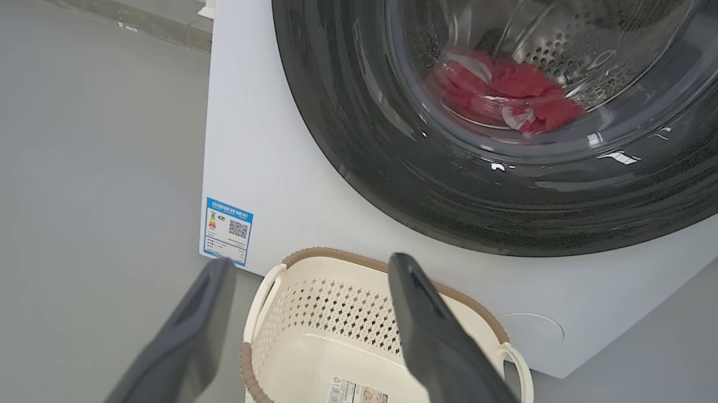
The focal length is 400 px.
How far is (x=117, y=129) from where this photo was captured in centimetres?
69.3

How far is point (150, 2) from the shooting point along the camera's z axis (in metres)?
0.91

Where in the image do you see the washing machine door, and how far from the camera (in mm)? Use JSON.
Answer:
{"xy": [356, 141], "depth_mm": 380}

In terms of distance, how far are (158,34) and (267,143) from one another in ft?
2.37

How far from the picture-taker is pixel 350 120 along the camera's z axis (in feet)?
1.22

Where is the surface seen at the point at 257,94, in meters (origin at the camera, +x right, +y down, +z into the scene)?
(-0.104, -0.110, 0.396)

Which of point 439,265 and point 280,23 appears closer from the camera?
point 280,23

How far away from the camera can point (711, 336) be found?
0.82 m

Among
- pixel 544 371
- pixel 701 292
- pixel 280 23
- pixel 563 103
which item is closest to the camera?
pixel 280 23

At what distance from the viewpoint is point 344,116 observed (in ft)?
1.21

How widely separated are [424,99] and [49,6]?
1.08m

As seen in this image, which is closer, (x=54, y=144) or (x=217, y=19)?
(x=217, y=19)

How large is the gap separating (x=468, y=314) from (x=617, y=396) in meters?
0.34

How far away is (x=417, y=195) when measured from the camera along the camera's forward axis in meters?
0.40

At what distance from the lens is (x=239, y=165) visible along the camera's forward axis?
1.483 feet

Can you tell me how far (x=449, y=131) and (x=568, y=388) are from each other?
1.486 feet

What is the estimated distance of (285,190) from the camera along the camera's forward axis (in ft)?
1.52

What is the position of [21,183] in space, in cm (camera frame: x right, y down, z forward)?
(-52.1, -2.7, 55.0)
